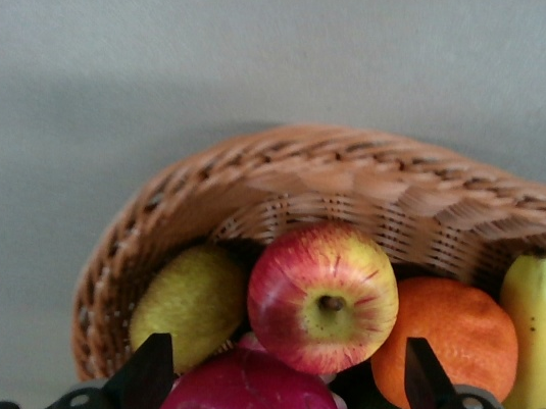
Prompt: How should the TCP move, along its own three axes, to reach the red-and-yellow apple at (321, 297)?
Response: Using the gripper's own axes, the move from the fingertips to the red-and-yellow apple at (321, 297) is 14 millimeters to the right, 24 millimeters up and 10 millimeters forward.

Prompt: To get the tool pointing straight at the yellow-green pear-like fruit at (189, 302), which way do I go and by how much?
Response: The offset is 47 millimeters to the left and 19 millimeters up.

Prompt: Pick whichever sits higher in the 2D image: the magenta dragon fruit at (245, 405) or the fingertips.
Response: The fingertips are higher in the 2D image.

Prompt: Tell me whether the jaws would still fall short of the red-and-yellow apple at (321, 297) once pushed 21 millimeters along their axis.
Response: No

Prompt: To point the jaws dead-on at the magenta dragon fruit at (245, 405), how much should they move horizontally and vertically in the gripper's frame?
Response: Aligning the claw with the magenta dragon fruit at (245, 405) in gripper coordinates takes 20 millimeters to the left and 24 millimeters down.

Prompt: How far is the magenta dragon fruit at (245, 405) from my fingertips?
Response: Something like 32 millimeters.

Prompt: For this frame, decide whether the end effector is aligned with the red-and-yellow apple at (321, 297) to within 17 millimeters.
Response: No

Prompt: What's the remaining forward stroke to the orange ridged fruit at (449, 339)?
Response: 22 millimeters ahead.

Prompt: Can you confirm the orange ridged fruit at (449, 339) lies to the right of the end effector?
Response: Yes

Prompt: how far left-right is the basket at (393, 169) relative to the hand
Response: Approximately 42 millimeters to the right.

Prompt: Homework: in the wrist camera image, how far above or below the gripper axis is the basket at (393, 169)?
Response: Should be 79 millimeters up.

